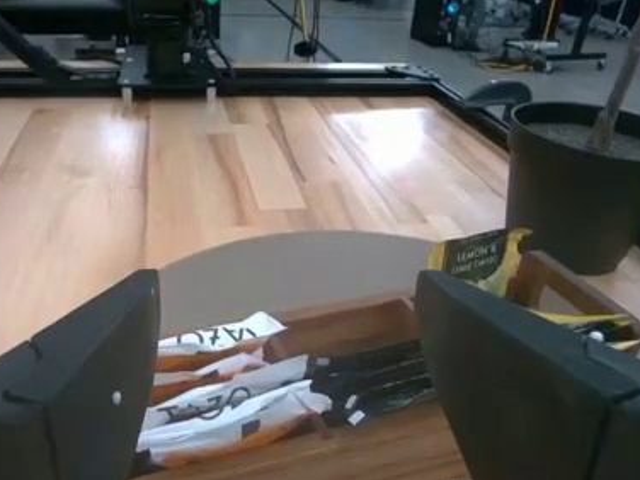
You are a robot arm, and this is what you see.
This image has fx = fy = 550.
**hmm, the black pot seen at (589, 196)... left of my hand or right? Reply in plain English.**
To grasp the black pot seen at (589, 196), the jaws have to slide right.

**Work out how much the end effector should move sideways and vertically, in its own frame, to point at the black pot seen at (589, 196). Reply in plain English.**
In the gripper's frame, pointing the fingers straight at the black pot seen at (589, 196) calls for a shift of 8.6 in right and 2.8 in down.

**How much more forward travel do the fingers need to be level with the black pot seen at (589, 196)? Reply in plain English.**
Along the gripper's pointing direction, the black pot seen at (589, 196) lies ahead of the fingertips by 9.6 in.

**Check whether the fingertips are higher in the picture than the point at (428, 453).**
Yes.

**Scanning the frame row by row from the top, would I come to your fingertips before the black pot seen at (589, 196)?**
No.

